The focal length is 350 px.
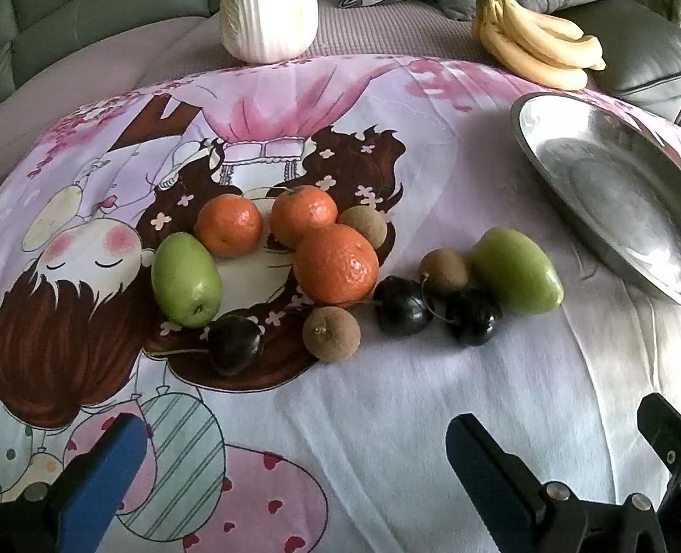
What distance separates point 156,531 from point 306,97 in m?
0.342

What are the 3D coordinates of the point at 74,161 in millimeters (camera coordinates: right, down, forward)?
(-256, -125, 263)

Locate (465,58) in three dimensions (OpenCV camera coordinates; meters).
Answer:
(0.174, -0.292, 0.383)

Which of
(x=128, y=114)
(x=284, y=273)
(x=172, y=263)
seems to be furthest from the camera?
(x=128, y=114)

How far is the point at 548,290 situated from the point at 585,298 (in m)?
0.053

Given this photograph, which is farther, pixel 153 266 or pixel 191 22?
pixel 191 22

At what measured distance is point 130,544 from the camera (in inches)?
4.24

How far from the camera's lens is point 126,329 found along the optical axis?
172mm

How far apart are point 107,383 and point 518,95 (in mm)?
429

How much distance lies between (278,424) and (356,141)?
20.4 cm

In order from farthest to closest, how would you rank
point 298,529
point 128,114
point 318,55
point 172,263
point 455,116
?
1. point 318,55
2. point 128,114
3. point 455,116
4. point 172,263
5. point 298,529

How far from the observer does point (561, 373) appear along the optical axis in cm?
15.3

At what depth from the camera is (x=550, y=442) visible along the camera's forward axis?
13.4 centimetres

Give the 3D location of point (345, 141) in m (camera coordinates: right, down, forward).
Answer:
(0.006, -0.103, 0.255)

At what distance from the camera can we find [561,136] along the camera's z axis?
268 mm

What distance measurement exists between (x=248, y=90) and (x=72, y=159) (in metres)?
0.193

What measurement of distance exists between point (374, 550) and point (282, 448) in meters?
0.062

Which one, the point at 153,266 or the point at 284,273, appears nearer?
the point at 153,266

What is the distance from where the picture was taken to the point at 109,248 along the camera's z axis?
19.8cm

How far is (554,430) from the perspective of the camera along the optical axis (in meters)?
0.137

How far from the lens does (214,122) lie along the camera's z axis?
276mm

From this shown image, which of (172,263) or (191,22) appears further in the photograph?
(191,22)

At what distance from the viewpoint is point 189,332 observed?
174 millimetres
